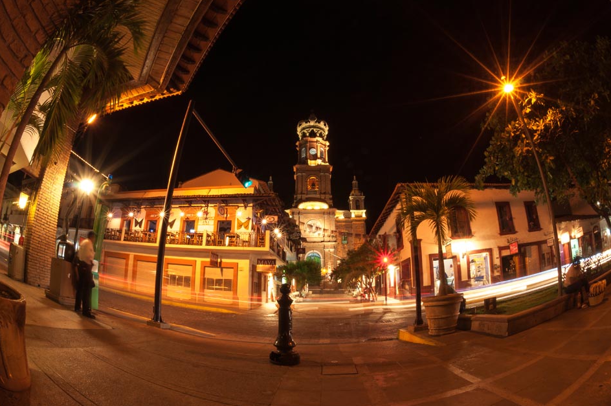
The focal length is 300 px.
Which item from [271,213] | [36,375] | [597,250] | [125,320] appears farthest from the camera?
[271,213]

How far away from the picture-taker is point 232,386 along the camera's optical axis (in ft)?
10.3

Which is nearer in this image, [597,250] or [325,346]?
[325,346]

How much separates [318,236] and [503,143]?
171 feet

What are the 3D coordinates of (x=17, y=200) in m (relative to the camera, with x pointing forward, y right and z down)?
(7.45, -7.17, -0.06)

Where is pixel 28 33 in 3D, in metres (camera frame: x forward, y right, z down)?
(2.17, -2.00, -1.22)

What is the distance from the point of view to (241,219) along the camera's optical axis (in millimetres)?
22712

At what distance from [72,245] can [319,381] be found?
5631 mm

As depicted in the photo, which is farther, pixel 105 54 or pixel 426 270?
pixel 426 270

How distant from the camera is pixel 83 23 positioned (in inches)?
119

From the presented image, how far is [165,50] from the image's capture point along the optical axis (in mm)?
7236

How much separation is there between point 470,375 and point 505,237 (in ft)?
57.1

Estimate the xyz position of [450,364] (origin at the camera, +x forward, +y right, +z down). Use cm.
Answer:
(420, 204, 229)

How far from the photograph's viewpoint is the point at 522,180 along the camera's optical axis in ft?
33.0

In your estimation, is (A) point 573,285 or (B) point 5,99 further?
(A) point 573,285

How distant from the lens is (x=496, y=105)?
10.0 m

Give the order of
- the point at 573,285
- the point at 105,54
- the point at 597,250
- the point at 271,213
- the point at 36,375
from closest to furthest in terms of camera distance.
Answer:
the point at 36,375 → the point at 105,54 → the point at 573,285 → the point at 597,250 → the point at 271,213

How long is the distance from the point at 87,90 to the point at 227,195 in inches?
735

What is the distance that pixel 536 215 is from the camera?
17.2 m

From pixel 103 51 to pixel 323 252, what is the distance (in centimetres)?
5840

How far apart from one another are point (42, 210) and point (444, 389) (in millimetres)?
8532

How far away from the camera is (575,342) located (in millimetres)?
4186

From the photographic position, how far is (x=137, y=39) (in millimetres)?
3668
